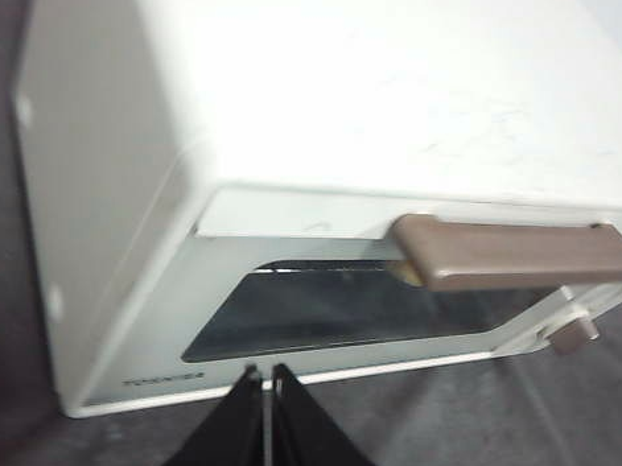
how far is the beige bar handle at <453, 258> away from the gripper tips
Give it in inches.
Around 3.9 in
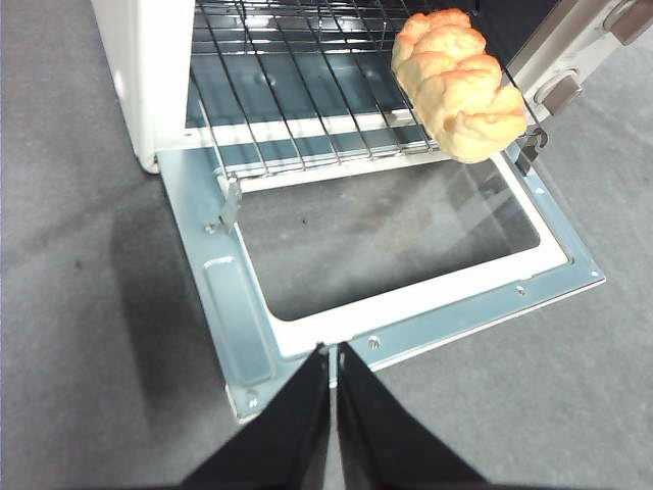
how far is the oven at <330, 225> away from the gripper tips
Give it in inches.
Around 8.8 in
